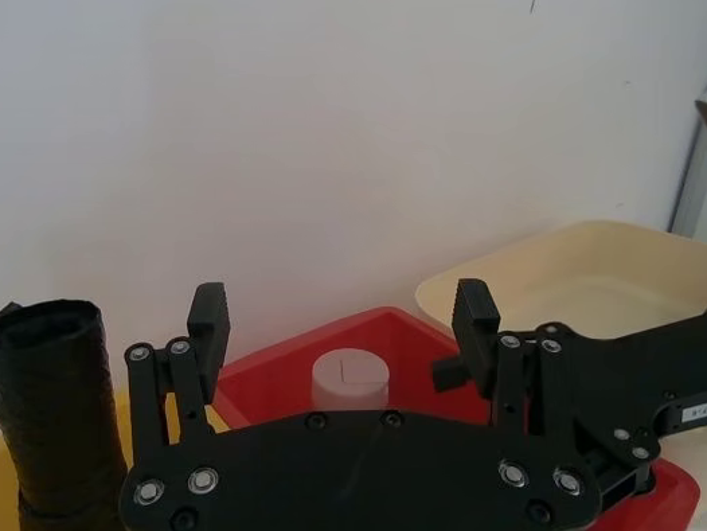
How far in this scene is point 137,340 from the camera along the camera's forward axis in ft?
1.168

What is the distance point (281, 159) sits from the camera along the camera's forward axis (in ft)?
1.296

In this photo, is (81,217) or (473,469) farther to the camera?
(81,217)

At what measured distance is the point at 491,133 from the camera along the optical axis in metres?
0.540

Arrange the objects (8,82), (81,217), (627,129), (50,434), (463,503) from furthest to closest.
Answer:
1. (627,129)
2. (81,217)
3. (8,82)
4. (50,434)
5. (463,503)

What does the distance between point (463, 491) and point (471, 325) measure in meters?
0.069

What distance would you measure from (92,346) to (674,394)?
24.6 cm

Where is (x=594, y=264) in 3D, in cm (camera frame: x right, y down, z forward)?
(29.9, -0.2, 67.3)

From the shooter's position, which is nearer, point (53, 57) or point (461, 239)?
point (53, 57)

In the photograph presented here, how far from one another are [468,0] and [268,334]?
33.1 centimetres

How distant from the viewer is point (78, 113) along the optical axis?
0.291 metres

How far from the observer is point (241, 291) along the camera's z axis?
0.406 m

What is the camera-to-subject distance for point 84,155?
300 mm

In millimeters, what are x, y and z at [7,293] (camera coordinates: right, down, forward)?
(-199, 16, 292)

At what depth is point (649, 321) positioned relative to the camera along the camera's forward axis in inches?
23.27

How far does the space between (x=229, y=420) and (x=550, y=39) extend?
1.563ft

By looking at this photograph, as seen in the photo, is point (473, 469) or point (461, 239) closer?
point (473, 469)

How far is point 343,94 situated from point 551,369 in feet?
1.037

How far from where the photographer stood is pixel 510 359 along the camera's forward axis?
0.151 meters

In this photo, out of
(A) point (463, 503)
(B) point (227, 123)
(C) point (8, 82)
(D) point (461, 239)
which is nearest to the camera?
(A) point (463, 503)

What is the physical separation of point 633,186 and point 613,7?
27.0cm

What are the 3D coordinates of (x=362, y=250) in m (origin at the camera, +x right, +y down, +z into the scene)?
(0.007, -0.013, 0.482)

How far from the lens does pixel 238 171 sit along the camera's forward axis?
14.71 inches
